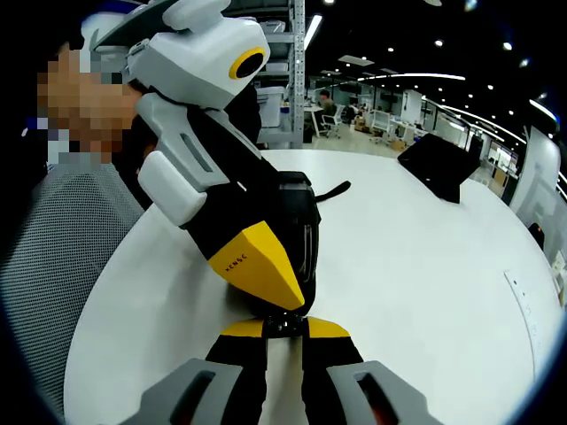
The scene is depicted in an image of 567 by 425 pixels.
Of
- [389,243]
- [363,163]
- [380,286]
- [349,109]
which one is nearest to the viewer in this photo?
[380,286]

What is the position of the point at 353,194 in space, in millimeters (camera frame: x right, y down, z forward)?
(107, -50, 286)

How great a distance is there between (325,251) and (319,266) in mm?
21

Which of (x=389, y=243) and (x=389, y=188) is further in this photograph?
(x=389, y=188)

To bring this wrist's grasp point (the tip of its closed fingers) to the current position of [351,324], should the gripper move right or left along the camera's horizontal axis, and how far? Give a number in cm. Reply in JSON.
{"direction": "right", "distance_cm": 4.7}

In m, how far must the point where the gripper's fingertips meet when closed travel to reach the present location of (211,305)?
0.069

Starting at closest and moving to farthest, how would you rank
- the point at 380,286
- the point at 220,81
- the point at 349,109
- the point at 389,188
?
the point at 220,81 < the point at 380,286 < the point at 389,188 < the point at 349,109

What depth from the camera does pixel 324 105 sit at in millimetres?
3689

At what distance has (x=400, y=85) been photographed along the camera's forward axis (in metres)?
3.670

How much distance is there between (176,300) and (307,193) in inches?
5.64

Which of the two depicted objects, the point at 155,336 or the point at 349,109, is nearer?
the point at 155,336

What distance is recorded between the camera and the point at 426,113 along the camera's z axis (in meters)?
3.459

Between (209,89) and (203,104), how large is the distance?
0.045 feet

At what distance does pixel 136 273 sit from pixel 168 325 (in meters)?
0.084

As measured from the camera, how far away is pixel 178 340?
109 mm

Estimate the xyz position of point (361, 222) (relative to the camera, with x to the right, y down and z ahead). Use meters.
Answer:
(0.096, -0.003, 0.229)

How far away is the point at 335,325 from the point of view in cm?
9.0

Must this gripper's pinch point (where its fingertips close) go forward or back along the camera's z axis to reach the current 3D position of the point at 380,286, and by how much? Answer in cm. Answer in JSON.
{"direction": "forward", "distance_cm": 2.8}

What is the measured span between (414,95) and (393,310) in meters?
6.169

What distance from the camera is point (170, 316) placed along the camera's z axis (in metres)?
0.124

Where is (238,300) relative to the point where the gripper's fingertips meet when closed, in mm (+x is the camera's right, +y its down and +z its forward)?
(-44, 2, 20)

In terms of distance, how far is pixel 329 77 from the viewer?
425.1 centimetres

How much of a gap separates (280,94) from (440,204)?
3.112 feet

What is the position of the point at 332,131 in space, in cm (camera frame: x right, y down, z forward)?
(104.9, -213.3, 379.1)

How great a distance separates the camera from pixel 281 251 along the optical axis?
90 mm

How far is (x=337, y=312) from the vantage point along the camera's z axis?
0.136 metres

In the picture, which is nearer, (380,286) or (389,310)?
(389,310)
